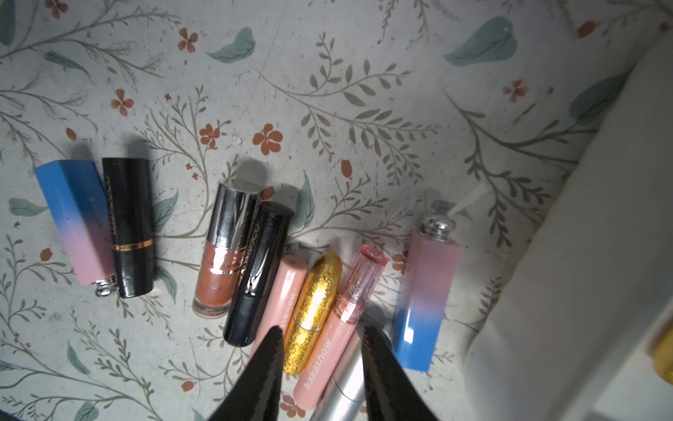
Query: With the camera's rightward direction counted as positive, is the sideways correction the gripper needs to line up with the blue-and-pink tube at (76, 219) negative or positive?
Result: Negative
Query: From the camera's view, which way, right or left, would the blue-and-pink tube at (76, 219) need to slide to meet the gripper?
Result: Right
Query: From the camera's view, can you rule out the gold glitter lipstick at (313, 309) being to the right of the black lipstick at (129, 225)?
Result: No
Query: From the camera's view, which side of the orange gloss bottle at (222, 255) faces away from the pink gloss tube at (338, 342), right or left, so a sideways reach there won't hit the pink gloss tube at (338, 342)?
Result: Left
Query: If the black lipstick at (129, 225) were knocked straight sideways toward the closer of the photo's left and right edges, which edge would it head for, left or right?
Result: Left
